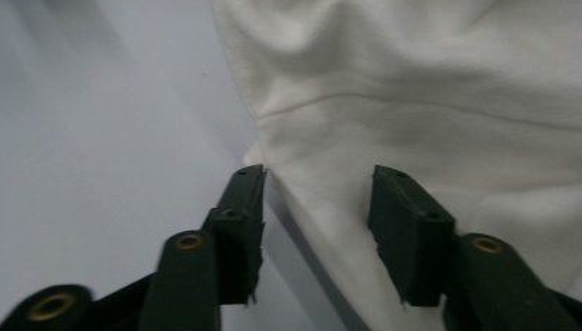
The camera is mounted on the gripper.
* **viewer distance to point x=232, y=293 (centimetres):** 7.1
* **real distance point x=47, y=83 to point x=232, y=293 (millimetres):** 148
